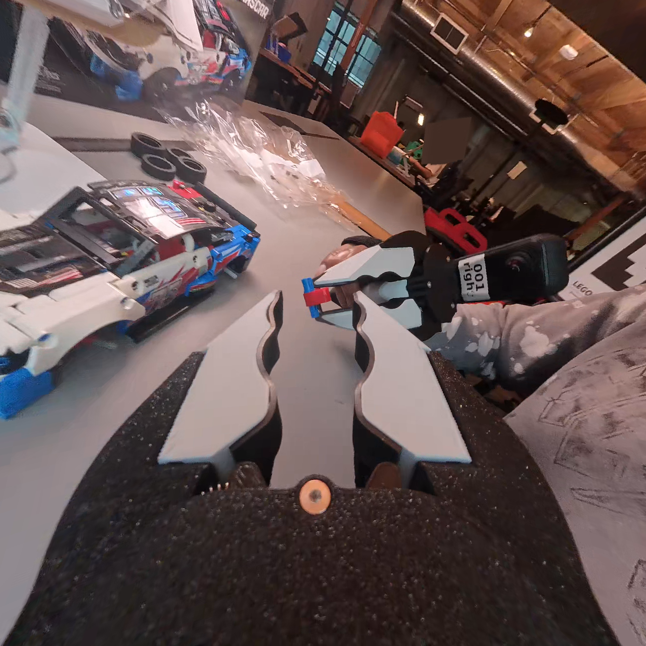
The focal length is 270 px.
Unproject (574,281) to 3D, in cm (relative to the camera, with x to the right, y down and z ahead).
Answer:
(56.3, -9.3, 60.7)

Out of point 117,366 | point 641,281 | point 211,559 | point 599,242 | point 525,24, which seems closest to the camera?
point 211,559

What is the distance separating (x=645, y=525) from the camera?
0.543ft

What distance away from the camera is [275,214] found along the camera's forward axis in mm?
509

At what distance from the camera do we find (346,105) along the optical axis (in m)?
4.247

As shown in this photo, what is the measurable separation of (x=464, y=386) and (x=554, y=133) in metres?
7.195

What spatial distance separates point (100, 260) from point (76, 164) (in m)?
0.225

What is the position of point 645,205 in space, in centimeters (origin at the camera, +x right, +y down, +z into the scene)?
(64.1, -23.5, 53.9)

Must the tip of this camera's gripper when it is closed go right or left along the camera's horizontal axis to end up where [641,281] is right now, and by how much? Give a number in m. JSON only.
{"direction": "right", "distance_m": 0.608}

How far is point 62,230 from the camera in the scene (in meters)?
0.189

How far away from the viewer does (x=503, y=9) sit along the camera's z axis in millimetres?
4181

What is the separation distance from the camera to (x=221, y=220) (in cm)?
31.0

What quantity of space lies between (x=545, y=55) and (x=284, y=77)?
14.646 feet

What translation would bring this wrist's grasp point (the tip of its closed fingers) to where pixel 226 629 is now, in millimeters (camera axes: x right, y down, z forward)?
(-13, 57, -115)

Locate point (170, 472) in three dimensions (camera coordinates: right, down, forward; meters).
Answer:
(-0.033, 0.033, 0.059)

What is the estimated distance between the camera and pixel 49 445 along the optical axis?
0.502 feet

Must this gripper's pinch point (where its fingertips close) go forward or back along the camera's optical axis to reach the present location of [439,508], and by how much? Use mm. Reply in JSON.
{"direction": "back", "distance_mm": 102}

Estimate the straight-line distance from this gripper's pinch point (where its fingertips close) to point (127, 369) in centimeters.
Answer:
16.0

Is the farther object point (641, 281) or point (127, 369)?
point (641, 281)

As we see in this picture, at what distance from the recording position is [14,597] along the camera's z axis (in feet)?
0.383

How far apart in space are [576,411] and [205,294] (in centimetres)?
36.6

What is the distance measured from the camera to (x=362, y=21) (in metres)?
4.484

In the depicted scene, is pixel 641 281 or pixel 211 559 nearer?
pixel 211 559

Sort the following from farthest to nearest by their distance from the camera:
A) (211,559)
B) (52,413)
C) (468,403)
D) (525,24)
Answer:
(525,24) > (52,413) > (468,403) > (211,559)

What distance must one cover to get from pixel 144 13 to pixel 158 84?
0.292 metres

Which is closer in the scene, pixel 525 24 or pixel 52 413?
pixel 52 413

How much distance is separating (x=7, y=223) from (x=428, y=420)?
0.271m
